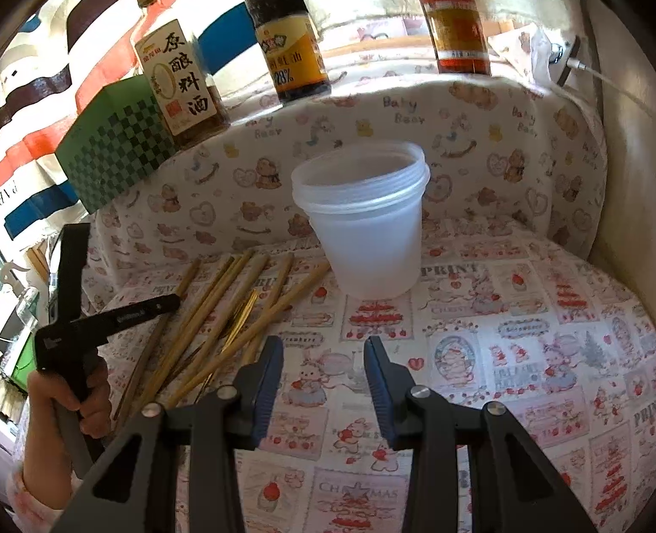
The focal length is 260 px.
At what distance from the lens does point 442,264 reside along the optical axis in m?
0.22

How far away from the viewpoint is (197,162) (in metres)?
0.24

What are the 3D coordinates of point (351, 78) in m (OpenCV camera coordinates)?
(0.030, -0.234, 0.260)

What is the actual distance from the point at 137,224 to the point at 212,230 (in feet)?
0.43

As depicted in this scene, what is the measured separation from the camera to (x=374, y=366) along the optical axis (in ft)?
0.32

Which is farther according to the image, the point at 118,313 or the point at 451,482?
the point at 118,313

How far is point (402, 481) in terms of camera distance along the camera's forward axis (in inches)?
3.94

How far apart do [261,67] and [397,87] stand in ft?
0.56

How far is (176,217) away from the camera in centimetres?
28.6

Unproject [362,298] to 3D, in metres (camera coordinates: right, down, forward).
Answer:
(0.028, 0.026, 0.209)

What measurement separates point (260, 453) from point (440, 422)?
126 mm

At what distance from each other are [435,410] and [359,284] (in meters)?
0.14

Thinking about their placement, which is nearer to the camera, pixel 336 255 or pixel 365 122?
pixel 336 255

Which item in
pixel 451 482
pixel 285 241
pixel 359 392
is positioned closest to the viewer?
pixel 451 482

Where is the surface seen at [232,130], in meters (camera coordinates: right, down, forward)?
(-0.095, -0.137, 0.224)

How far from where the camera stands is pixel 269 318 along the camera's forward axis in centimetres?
21.3

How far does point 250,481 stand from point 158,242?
0.33m

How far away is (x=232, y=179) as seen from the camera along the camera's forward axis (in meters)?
0.26

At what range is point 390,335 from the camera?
17.7cm

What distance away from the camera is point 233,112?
0.984 feet

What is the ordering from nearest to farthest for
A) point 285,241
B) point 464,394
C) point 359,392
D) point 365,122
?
point 464,394 < point 359,392 < point 365,122 < point 285,241

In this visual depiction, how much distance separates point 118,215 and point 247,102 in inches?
9.83

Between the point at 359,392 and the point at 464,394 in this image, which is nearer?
the point at 464,394
